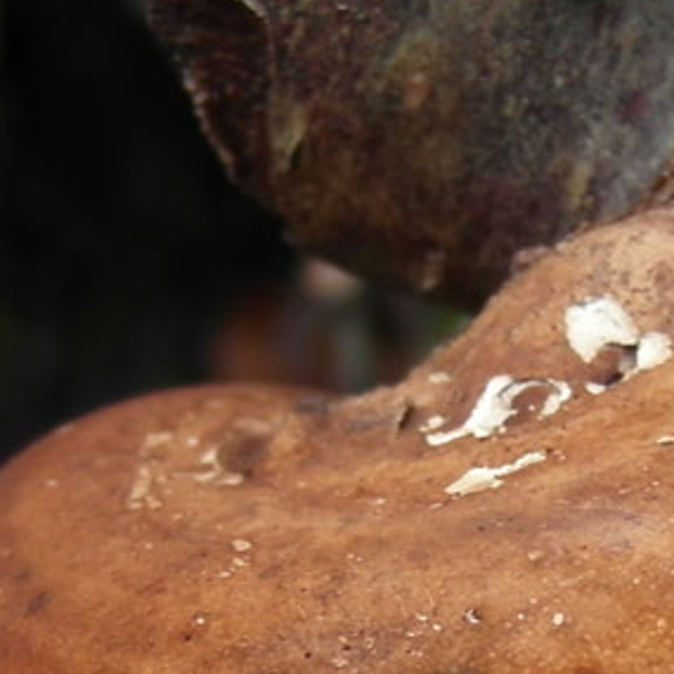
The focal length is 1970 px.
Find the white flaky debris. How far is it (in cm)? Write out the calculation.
Position in the image: (502, 407)
Endpoints: (424, 441), (564, 381)
Size in the image = √((564 - 424)² + (441 - 381)²) = 152 px
Real size ≈ 1.7 cm
Distance = focal length × real size / size in the image = 1970 × 1.7 / 152 = 22.0 cm
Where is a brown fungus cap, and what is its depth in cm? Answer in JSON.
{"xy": [426, 656], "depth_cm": 19.0}
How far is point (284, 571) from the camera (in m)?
0.199
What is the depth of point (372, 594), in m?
0.194
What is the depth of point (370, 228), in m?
0.255
